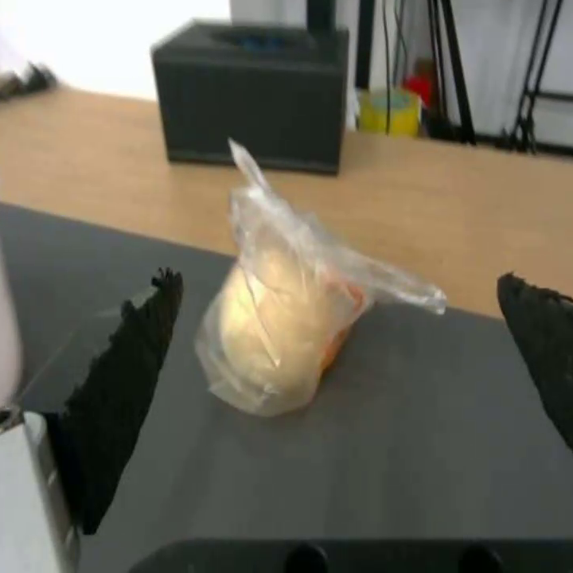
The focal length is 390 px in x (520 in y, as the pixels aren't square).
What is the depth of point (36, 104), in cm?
57.0
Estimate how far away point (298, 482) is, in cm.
20.1
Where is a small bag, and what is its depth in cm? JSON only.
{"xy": [285, 309], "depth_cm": 20.6}
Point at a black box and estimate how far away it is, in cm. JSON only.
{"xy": [267, 88], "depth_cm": 39.7}
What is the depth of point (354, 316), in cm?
20.9
